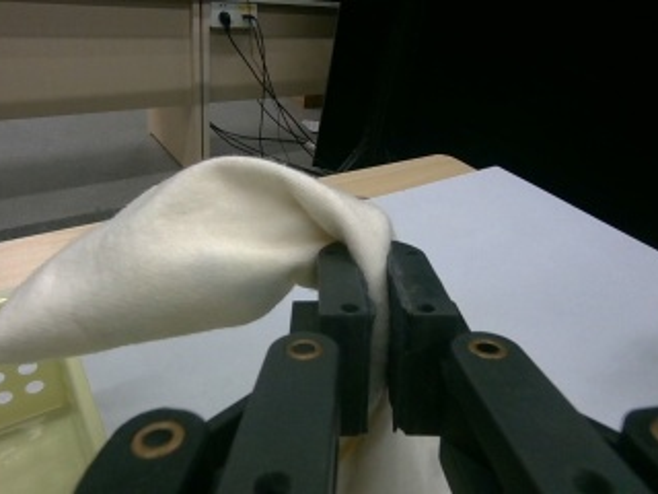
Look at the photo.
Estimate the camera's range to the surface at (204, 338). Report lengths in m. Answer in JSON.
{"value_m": 0.325}
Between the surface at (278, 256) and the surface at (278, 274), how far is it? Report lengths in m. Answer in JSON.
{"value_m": 0.005}
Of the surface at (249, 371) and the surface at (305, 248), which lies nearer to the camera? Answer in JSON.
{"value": "surface at (305, 248)"}
